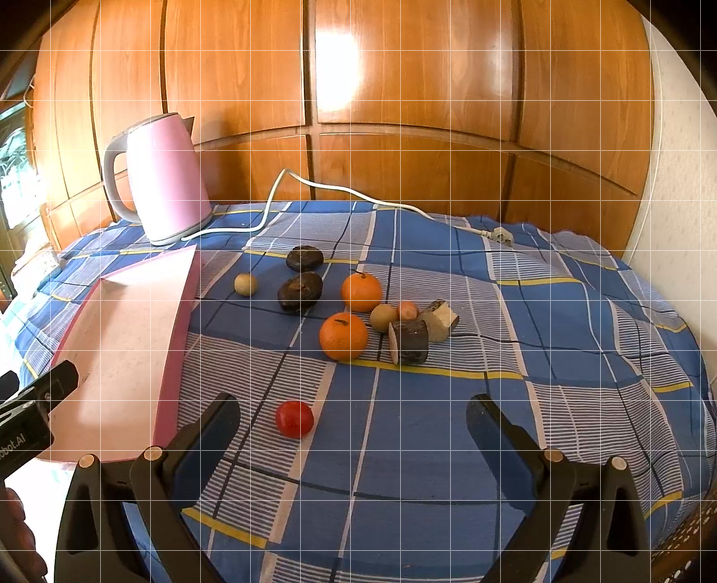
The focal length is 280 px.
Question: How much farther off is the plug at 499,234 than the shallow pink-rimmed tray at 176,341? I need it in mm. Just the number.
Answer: 179

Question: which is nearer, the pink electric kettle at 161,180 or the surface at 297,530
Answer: surface at 297,530

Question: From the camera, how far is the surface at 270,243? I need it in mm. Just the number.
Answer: 383

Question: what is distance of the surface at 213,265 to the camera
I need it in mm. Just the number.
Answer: 343

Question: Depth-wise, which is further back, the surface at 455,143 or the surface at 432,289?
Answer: surface at 455,143

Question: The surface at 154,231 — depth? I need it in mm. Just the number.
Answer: 398

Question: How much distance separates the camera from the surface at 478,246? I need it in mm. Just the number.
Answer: 347

